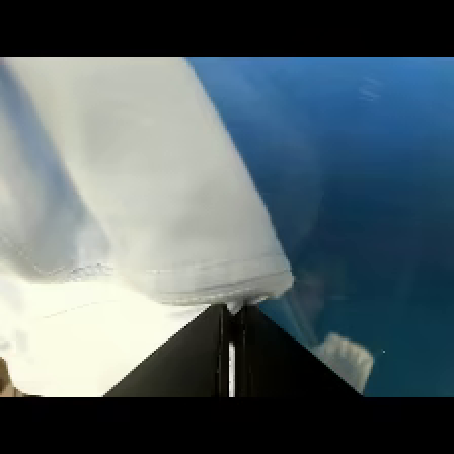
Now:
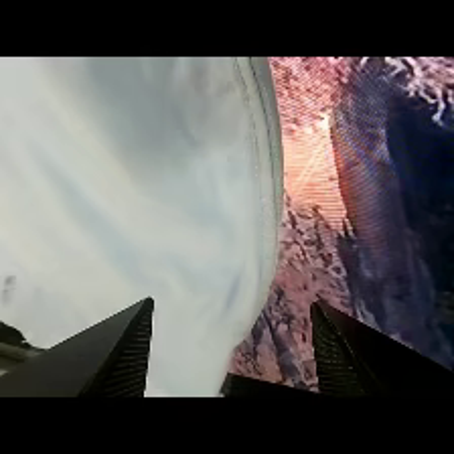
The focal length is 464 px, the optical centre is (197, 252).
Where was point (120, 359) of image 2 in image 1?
on the gripper
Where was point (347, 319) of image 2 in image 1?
on the gripper
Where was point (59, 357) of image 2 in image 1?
on the gripper
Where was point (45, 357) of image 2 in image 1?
on the gripper
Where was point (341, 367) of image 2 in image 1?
on the gripper
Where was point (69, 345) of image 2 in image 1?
on the gripper
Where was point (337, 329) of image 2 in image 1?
on the gripper
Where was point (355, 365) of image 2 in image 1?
on the gripper
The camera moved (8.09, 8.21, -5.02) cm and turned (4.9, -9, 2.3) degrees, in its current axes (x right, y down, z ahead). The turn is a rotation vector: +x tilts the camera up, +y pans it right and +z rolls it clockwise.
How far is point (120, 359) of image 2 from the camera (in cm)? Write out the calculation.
Same point in image 1: it moves with the camera, so can't triangulate
Depth by eye ≈ 14.2 cm
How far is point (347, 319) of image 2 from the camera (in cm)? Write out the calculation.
Same point in image 1: it moves with the camera, so can't triangulate
Depth by eye ≈ 15.4 cm
